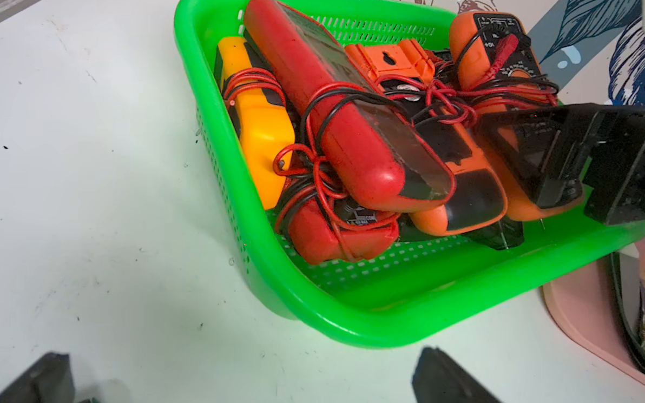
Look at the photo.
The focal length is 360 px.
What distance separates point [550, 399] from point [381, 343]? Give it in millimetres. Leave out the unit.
234
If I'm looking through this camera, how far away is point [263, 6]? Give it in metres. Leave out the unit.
0.260
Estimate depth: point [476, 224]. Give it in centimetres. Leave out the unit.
29.5
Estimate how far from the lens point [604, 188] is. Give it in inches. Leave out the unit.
10.6
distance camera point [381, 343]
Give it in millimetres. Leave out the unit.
177
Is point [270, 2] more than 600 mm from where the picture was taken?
no
